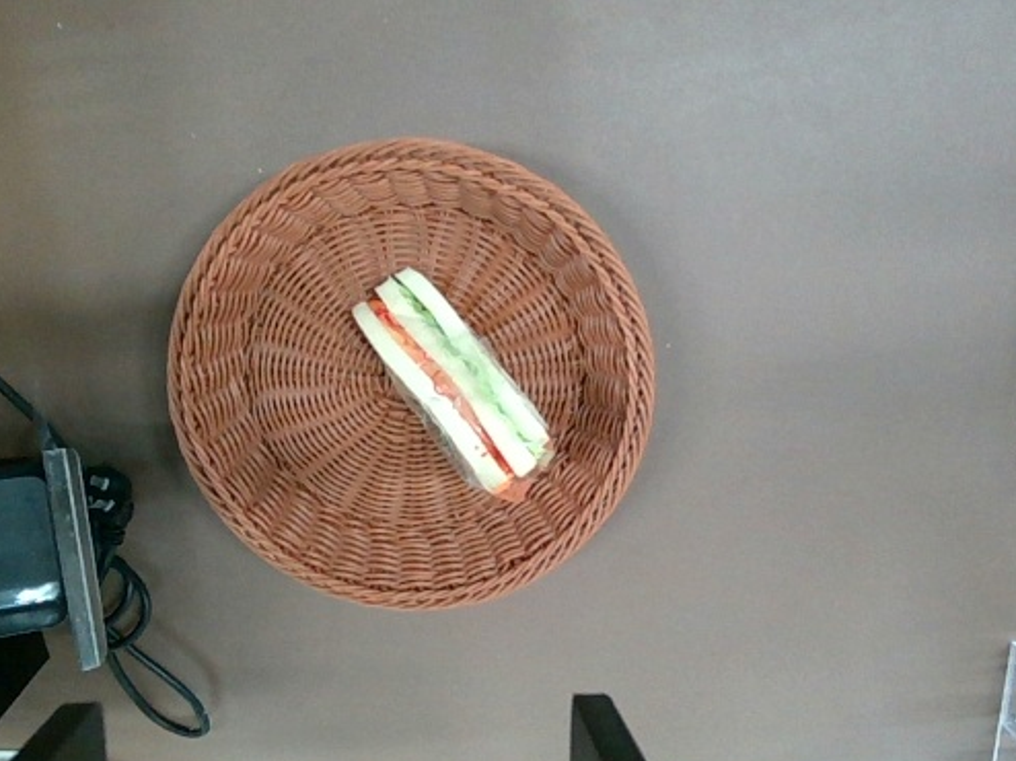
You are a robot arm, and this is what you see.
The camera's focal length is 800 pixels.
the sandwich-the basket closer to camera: The sandwich.
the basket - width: 290 mm.
